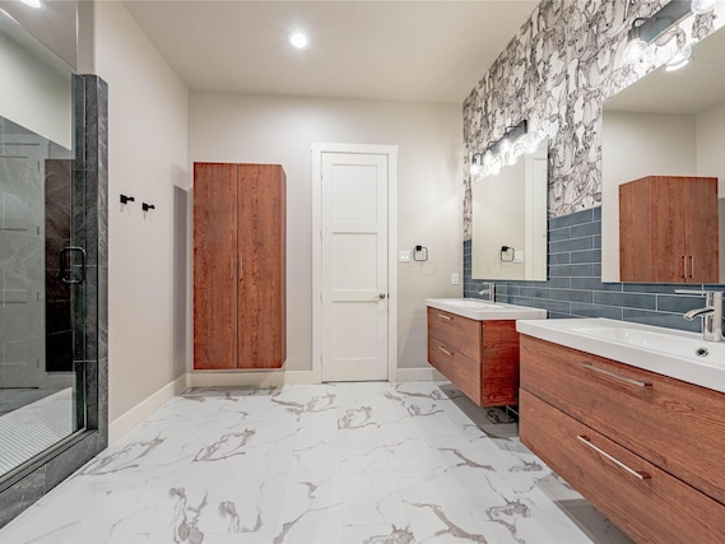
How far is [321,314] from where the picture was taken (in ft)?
11.1

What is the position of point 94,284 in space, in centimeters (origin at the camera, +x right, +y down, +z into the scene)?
(-157, 8, 206)

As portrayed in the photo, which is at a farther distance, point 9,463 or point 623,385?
point 9,463

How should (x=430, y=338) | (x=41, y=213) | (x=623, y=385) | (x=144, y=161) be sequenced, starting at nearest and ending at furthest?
(x=623, y=385), (x=41, y=213), (x=144, y=161), (x=430, y=338)

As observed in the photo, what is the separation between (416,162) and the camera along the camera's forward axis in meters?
3.51

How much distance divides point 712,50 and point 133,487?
10.1 feet

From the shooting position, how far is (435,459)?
2.00m

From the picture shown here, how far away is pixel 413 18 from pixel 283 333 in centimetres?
262

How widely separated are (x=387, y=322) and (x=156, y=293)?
6.65 feet

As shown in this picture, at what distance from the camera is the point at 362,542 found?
4.52 feet

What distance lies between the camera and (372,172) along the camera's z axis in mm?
3454

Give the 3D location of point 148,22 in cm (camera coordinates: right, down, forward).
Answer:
(-150, -175, 245)

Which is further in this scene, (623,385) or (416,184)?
(416,184)

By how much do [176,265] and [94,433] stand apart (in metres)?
1.50

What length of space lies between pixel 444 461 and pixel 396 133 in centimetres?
288

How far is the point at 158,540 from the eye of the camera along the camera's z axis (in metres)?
1.39

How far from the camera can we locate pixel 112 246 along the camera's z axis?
2226 mm

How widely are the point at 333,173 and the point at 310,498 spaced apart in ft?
8.80

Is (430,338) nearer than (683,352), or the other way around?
(683,352)

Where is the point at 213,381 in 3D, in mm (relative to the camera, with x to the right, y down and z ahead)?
(-1395, 1025, 3283)

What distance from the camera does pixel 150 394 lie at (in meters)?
2.66

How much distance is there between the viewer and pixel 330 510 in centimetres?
156

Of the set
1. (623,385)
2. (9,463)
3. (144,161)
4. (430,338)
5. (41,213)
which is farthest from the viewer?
(430,338)
